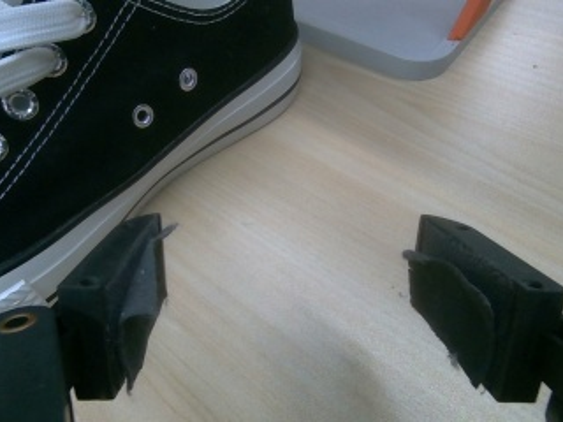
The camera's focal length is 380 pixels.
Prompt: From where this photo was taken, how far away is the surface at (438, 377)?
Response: 13.5 centimetres or so.

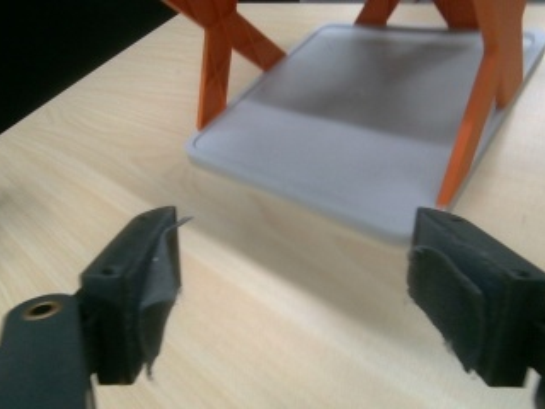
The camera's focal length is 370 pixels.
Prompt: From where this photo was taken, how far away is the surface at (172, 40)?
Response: 58.1 centimetres or so.

